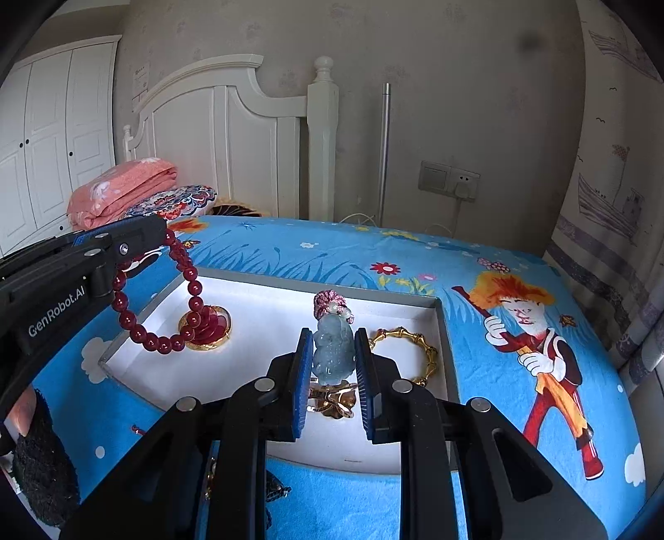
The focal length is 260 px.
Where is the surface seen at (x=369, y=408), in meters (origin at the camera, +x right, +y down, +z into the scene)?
(0.011, 0.042, 0.072)

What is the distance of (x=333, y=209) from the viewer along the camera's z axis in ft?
2.708

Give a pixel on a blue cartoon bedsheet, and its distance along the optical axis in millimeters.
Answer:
(498, 258), 391 millimeters

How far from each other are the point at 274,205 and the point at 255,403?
881 mm

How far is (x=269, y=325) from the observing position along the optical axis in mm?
241

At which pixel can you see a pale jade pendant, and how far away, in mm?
(334, 357), 117 mm

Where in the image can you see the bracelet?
(159, 342)

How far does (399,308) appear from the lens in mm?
250

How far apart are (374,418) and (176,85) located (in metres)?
1.353

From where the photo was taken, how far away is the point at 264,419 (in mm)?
65

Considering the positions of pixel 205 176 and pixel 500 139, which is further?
pixel 205 176

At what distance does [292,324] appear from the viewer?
243mm

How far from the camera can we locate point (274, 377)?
84mm

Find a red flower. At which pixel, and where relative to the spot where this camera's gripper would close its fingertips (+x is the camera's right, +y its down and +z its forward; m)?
(206,332), offset (-0.117, 0.016, 0.079)

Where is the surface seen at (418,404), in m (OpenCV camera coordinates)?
(0.026, 0.040, 0.068)

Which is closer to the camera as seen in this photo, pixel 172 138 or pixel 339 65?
pixel 339 65

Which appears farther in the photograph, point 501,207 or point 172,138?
point 172,138

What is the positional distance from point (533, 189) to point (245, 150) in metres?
0.955

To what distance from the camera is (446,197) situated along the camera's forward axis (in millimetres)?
670

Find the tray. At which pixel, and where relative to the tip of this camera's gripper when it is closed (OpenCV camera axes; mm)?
[446, 353], offset (92, 29, 61)

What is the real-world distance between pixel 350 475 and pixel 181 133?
1303mm

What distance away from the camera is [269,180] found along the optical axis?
83.4cm

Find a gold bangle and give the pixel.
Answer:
[421, 342]
